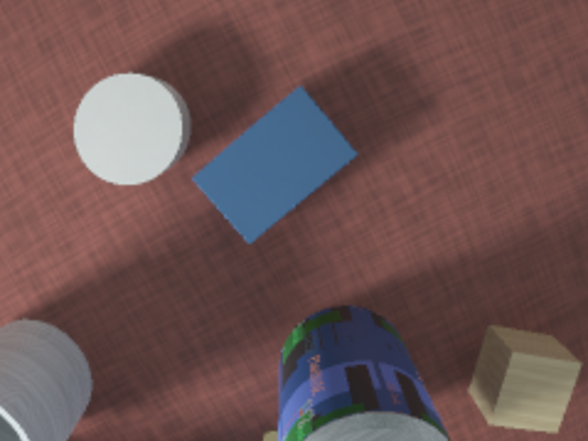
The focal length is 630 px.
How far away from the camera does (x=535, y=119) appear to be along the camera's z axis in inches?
11.71

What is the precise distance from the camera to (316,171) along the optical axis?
273 millimetres

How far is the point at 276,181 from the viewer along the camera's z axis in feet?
0.897

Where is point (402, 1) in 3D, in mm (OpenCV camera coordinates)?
(51, -105, 287)

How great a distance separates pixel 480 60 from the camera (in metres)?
0.292

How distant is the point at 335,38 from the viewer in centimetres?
29.0

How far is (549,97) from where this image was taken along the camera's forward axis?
296 millimetres

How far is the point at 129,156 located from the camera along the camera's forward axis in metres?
0.272

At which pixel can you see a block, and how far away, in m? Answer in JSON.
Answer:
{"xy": [274, 166], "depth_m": 0.272}

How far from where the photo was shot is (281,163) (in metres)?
0.272

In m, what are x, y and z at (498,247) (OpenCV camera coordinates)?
(0.104, 0.012, 0.309)
